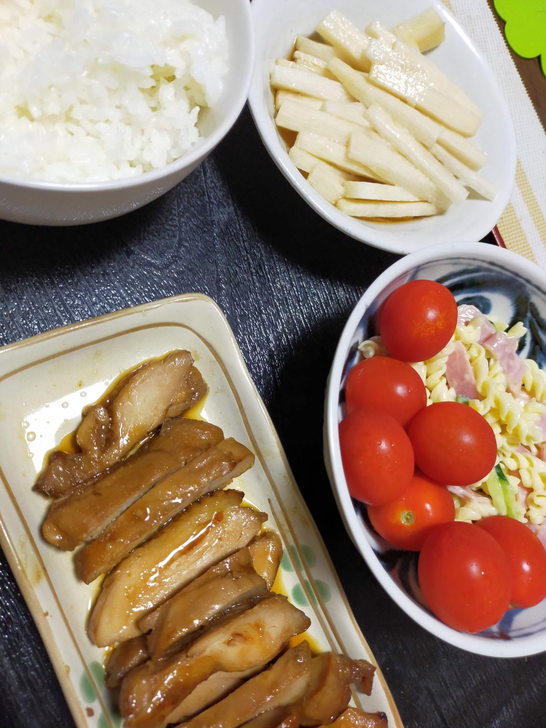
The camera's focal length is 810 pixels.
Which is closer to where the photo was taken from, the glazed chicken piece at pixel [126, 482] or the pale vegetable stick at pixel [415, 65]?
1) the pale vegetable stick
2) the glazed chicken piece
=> 2) the glazed chicken piece
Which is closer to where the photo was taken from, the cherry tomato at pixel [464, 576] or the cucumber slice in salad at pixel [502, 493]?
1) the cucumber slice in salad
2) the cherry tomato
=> 2) the cherry tomato
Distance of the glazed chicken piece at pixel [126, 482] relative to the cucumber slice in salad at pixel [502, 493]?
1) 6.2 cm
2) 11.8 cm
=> 2) 11.8 cm
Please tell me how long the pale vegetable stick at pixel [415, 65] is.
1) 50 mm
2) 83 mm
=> 1) 50 mm
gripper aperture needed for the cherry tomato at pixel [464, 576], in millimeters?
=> 25 mm
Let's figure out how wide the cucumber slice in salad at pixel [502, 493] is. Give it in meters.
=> 0.007 m
